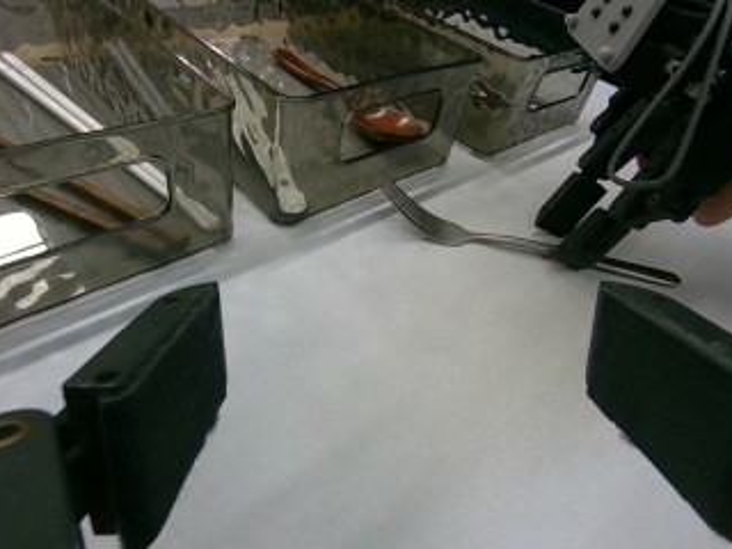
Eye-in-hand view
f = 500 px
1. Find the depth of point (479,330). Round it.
25 cm.
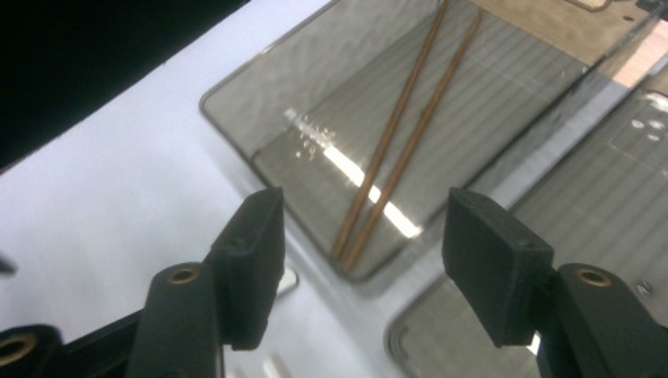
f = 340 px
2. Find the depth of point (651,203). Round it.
21 cm.
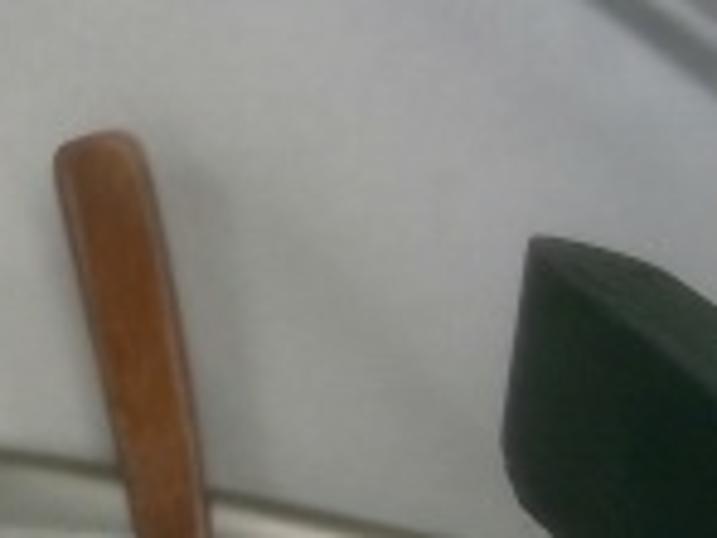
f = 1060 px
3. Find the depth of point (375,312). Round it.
18 cm.
